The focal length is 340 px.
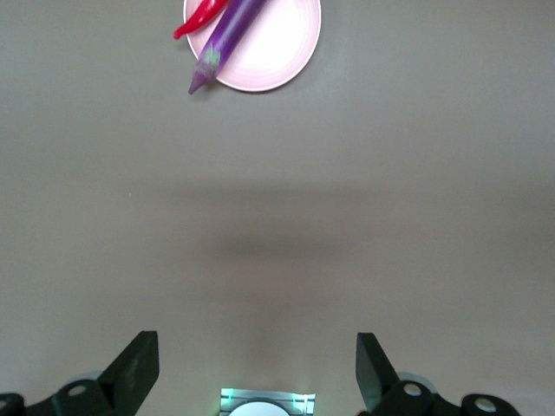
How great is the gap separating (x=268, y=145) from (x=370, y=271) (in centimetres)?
29.2

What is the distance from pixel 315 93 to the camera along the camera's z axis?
1.738ft

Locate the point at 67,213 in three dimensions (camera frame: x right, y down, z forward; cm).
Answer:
(-37.4, 0.3, 58.5)

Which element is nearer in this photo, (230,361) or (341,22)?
(341,22)

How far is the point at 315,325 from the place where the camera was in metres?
0.643

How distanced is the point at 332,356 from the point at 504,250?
1.232ft

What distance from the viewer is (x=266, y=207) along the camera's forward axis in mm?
580

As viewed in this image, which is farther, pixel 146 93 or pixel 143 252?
pixel 143 252

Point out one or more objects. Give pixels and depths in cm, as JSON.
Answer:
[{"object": "plate", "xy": [282, 52], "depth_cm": 50.8}, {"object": "eggplant", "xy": [228, 35], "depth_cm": 45.9}, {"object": "chili", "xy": [198, 20], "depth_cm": 47.1}]

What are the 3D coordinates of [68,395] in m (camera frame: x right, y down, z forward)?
(-0.064, 0.055, 0.100)

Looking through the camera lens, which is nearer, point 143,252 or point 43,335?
point 143,252

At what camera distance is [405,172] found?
562 millimetres

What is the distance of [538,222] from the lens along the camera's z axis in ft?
1.916

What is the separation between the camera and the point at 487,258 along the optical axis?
0.603 m

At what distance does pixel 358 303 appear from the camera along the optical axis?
630mm

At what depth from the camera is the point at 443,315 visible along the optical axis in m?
0.636

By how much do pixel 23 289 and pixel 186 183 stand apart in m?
0.384

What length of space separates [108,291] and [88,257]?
74mm
